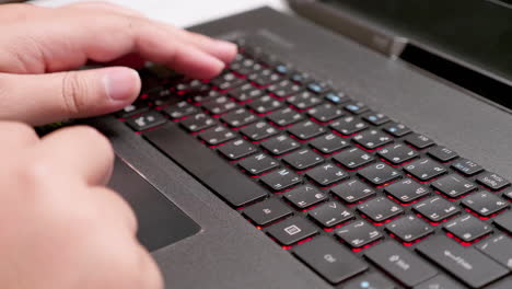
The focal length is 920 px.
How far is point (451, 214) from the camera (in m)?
0.316
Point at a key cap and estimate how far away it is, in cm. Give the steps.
Pixel: (205, 165)
Endpoints: (151, 130), (257, 199)
Size in pixels = √((257 − 151)² + (199 − 130)²) = 126 px
True size ≈ 4.9 cm
Distance = focal length × true size / size in pixels = 920 × 4.9 / 126 = 35.8 cm
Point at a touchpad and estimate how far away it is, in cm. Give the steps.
Pixel: (151, 209)
Endpoints: (115, 162), (178, 240)
Size in pixels = √((178 − 115)² + (240 − 162)²) = 100 px
True size ≈ 3.6 cm
Distance = focal length × true size / size in pixels = 920 × 3.6 / 100 = 33.1 cm
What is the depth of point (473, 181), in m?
0.334
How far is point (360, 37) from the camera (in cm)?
45.1
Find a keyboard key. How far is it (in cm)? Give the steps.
Pixel: (329, 259)
Endpoints: (298, 246), (361, 272)
Size in pixels = √((361 − 298)² + (272 − 246)²) = 68 px
True size ≈ 2.3 cm
Distance = focal length × true size / size in pixels = 920 × 2.3 / 68 = 31.1 cm
